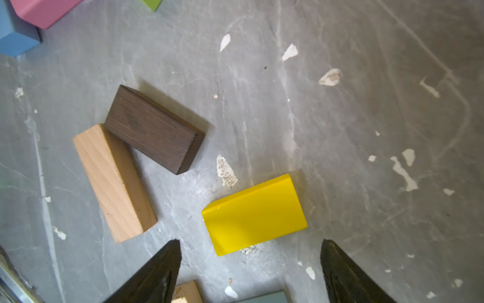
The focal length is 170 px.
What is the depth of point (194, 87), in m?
0.116
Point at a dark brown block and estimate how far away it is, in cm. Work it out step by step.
Pixel: (140, 121)
Edge pixels: (112, 104), (194, 156)
Span in the image = √((194 - 112)² + (156 - 104)²) = 97 px
True span ≈ 6.0 cm
Depth = focal length · true span / span in the image = 170 · 6.0 / 97 = 10.5 cm
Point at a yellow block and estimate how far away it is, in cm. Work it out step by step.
Pixel: (258, 215)
Edge pixels: (208, 232), (298, 200)
Span in the image = √((298 - 208)² + (232 - 200)²) = 96 px
True span ≈ 5.8 cm
Depth = focal length · true span / span in the image = 170 · 5.8 / 96 = 10.3 cm
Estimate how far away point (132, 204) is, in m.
0.114
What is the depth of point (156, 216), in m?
0.127
